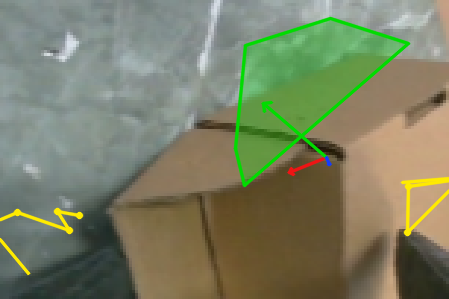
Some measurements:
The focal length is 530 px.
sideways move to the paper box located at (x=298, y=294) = 3 millimeters right
